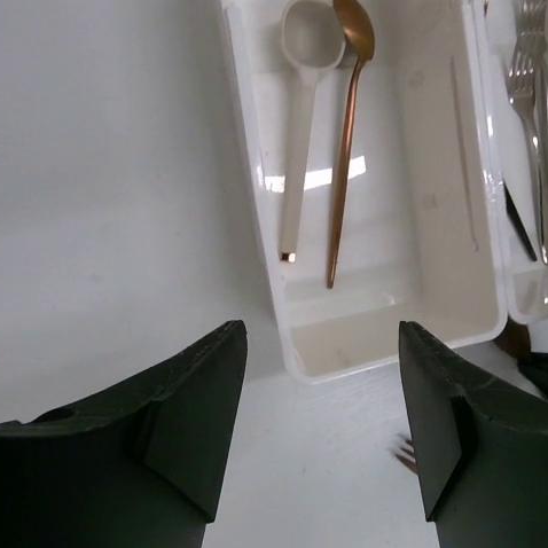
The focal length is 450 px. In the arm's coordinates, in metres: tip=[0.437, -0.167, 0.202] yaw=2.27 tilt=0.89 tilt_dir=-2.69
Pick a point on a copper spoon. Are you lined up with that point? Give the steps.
Copper spoon: pixel (354, 22)
Going straight down, the gripper lands at: (276, 305)
Error right in the picture ≈ 0.063 m
Error up in the picture ≈ 0.184 m
Picture right, in the arm's axes = (cos(yaw), sin(yaw)) = (cos(2.27), sin(2.27)) = (-0.644, 0.765)
Picture up, in the arm's axes = (-sin(yaw), cos(yaw)) = (-0.765, -0.644)
Move = error right × picture right + error up × picture up = 0.063 × (-0.644, 0.765) + 0.184 × (-0.765, -0.644) = (-0.181, -0.070) m
New position = tip + move = (0.437, -0.167) + (-0.181, -0.070) = (0.256, -0.237) m
Length of the move = √((-0.181)² + (-0.070)²) = 0.194 m
Lined up (within 0.02 m)? 0.194 ≥ 0.02, so no
